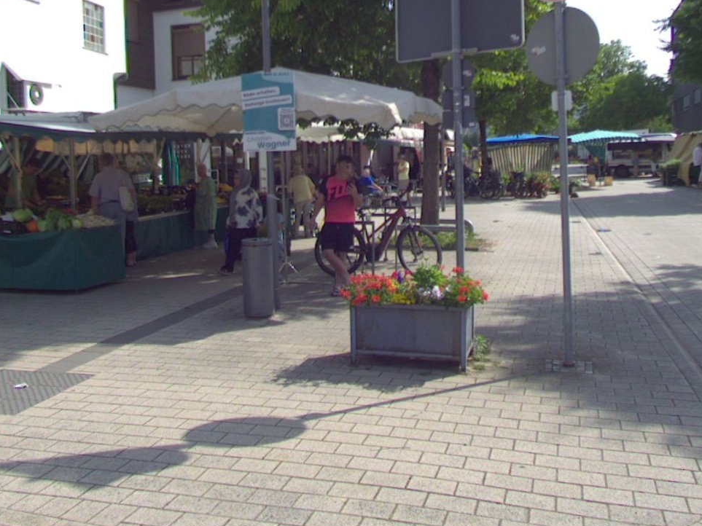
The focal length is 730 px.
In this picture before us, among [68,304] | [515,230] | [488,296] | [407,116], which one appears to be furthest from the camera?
[515,230]

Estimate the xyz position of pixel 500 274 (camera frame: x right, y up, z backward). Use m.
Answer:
(2.09, -0.14, -10.25)

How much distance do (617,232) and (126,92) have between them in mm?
14384

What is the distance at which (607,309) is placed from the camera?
774cm

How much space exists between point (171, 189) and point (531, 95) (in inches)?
723

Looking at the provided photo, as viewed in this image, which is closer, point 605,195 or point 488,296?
point 488,296

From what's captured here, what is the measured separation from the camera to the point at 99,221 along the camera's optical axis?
969 cm

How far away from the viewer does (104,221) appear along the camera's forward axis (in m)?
9.78

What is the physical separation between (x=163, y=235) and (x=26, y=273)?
12.2 ft

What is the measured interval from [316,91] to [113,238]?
3666 millimetres

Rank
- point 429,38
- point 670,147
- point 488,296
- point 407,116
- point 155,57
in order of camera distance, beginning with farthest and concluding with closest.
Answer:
point 670,147 > point 155,57 > point 429,38 > point 407,116 > point 488,296

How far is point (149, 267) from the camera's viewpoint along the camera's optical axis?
11.7m

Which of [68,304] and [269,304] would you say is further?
[68,304]

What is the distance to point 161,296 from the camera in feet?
29.9

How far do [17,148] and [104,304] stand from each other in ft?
13.5

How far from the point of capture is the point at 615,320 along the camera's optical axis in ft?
23.7

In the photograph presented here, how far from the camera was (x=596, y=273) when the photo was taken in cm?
1013

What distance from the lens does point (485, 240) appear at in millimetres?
14583

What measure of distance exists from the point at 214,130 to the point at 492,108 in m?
18.2

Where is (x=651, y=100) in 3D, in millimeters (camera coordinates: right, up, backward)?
(27279, 14343, -65191)

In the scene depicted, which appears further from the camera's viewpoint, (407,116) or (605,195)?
(605,195)

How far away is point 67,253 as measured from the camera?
9.01 m

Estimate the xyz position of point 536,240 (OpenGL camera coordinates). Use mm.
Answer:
(3642, 437, -14342)
